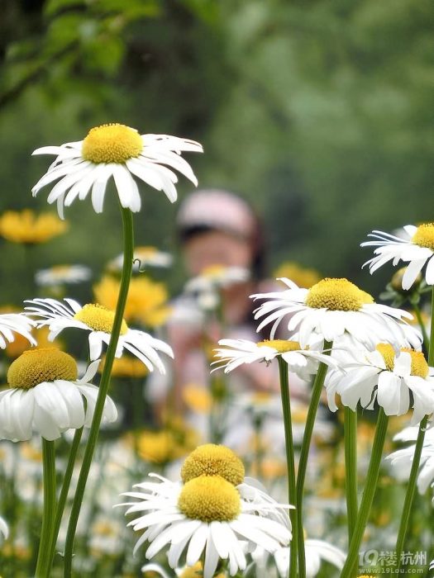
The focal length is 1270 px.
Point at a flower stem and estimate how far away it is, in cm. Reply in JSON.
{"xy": [103, 388], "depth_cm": 43.5}
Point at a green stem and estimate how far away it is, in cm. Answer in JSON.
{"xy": [367, 496], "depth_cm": 44.9}
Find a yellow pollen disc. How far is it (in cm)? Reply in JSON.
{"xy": [41, 367], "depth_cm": 46.7}
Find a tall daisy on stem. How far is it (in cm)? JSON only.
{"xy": [95, 177], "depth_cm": 45.8}
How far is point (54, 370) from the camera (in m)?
0.468
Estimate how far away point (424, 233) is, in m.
0.522
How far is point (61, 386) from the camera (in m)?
0.460
